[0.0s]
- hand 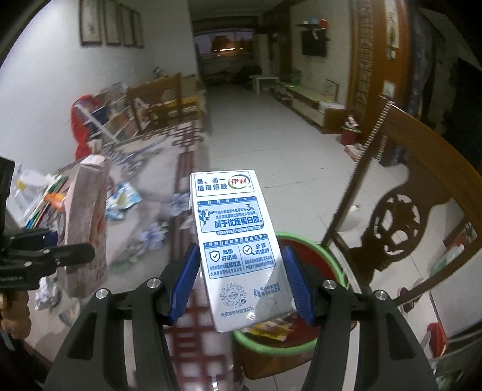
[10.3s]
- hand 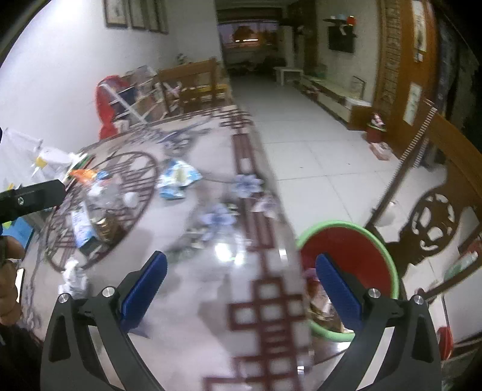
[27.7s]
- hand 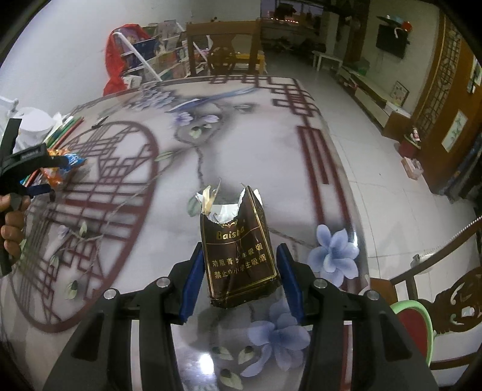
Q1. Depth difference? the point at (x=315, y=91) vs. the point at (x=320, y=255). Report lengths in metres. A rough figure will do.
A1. My estimate is 2.07 metres.

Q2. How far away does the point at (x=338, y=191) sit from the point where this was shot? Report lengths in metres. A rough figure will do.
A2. The camera is 0.20 metres from the point at (x=338, y=191).

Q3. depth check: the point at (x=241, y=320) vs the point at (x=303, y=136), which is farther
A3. The point at (x=303, y=136), by depth.

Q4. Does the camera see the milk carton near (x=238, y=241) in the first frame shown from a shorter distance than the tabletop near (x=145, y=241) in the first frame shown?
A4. Yes.

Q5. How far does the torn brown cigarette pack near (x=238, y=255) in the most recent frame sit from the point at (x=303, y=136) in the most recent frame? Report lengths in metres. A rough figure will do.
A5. Straight line: 0.22 metres.

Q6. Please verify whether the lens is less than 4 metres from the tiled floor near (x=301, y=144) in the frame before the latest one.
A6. Yes.

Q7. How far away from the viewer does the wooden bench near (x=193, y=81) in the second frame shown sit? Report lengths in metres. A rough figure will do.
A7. Its depth is about 1.00 metres.

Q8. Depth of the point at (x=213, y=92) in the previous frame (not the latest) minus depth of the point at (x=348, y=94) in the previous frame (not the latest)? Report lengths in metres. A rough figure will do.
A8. Close to -1.01 metres.

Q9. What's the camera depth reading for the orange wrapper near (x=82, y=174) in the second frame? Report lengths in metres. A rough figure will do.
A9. The camera is 0.36 metres from the orange wrapper near (x=82, y=174) in the second frame.

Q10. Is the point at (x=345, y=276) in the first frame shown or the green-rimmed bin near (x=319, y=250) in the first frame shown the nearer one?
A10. The green-rimmed bin near (x=319, y=250) in the first frame shown is nearer.

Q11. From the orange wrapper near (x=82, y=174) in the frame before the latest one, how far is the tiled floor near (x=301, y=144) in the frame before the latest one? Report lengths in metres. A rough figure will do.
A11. approx 1.87 metres

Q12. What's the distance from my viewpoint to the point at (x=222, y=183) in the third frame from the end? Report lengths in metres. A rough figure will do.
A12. The camera is 0.13 metres from the point at (x=222, y=183) in the third frame from the end.

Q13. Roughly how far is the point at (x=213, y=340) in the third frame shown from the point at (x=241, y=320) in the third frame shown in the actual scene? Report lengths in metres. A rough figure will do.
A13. It comes to 0.03 metres.

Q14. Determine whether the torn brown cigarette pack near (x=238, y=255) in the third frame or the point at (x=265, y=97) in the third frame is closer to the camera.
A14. The torn brown cigarette pack near (x=238, y=255) in the third frame, it seems.

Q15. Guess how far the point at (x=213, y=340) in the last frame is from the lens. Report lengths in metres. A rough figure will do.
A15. The point at (x=213, y=340) in the last frame sits about 0.12 metres away.

